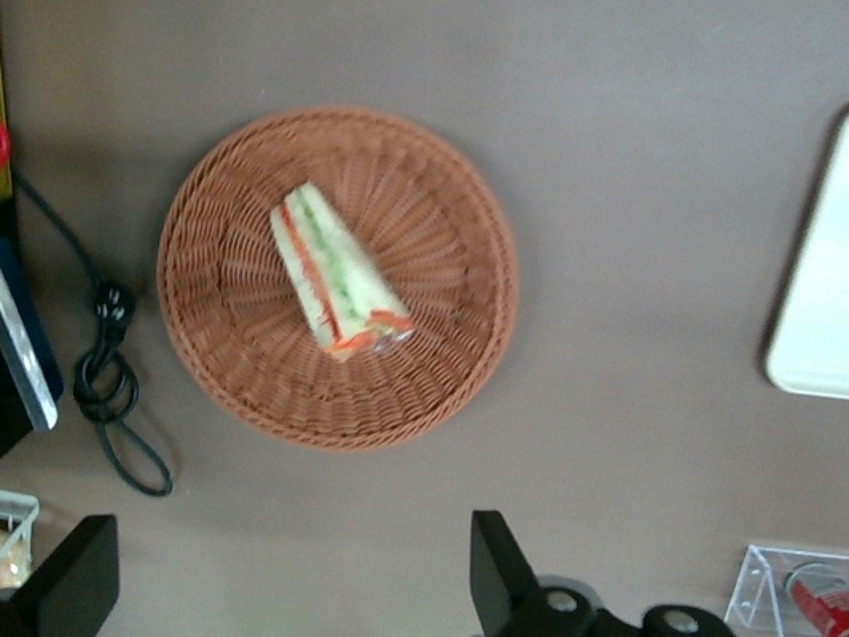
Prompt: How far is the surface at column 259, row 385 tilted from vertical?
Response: Around 44°

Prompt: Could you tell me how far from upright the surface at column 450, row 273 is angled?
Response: Around 87°

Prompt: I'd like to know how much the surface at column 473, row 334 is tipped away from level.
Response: Around 54°

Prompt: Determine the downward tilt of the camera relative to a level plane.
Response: Around 70°

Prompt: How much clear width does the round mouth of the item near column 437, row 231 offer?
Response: Around 27 cm

